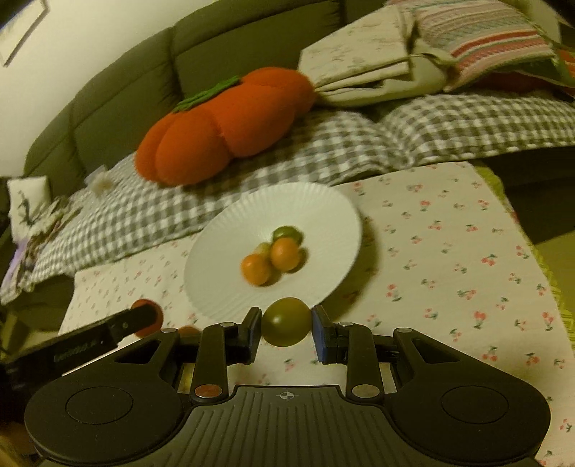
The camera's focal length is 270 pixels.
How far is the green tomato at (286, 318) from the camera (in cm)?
13.8
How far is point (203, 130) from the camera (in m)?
0.354
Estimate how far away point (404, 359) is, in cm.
7.3
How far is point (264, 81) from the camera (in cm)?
37.5
